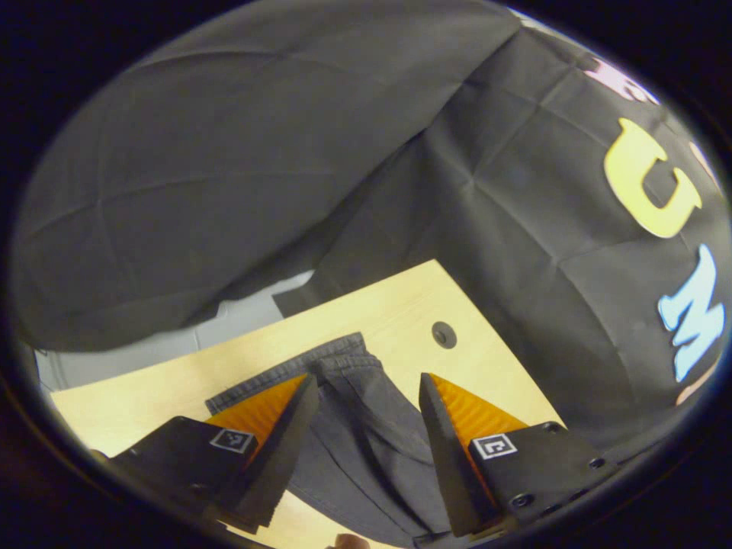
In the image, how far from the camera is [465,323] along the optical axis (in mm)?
544

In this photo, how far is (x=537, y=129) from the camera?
1.749 feet

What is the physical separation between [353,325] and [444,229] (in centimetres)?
65.9

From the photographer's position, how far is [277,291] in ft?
4.784

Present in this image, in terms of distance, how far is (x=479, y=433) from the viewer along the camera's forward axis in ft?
0.225

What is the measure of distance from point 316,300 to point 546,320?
1.300m

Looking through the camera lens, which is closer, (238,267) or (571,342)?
(571,342)

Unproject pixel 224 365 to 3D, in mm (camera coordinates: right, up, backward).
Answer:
(-187, -135, -262)

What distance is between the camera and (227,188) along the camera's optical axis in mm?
646

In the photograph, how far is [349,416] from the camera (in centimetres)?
28.1

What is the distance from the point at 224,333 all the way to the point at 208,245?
612 mm

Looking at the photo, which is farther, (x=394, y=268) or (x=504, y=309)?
(x=394, y=268)

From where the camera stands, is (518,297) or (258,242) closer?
(518,297)

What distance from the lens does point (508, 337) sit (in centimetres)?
72.8

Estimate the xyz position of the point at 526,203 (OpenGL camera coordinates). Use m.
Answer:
(0.523, 0.266, -0.645)

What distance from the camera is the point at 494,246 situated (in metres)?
0.754

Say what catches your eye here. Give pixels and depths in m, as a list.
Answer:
- jeans (365, 427): 0.274 m

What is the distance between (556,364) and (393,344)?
25.91 inches
